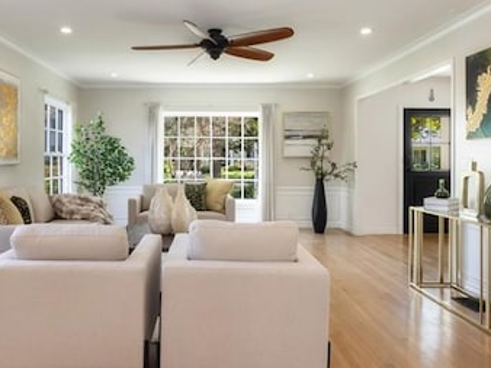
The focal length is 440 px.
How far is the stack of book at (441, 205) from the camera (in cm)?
383.6
